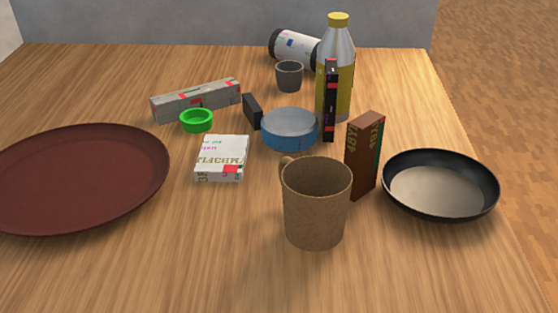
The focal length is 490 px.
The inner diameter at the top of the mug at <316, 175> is 8 cm.
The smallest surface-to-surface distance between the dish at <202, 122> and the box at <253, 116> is 5 cm.
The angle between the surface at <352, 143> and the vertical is 0 deg.
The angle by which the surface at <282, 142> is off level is 90 deg.
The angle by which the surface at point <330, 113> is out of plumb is 0 deg.
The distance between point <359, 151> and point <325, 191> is 6 cm.
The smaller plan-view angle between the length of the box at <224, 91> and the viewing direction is 59 deg.
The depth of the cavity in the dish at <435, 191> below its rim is 2 cm.
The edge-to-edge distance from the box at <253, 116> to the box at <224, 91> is 3 cm.
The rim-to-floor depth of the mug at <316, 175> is 8 cm.
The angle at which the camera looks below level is 34 deg.
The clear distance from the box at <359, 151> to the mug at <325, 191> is 4 cm.
